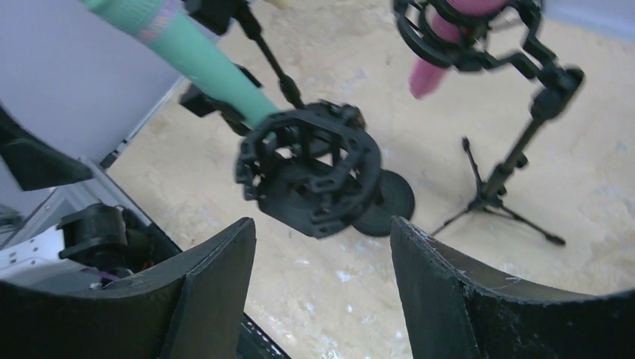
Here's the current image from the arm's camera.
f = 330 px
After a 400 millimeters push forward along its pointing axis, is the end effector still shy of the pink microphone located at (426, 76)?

Nope.

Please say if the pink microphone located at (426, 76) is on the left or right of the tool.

Right.

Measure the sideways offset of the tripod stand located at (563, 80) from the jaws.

14.8 centimeters to the right.

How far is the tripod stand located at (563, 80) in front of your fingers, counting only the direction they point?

~9.7 centimeters.

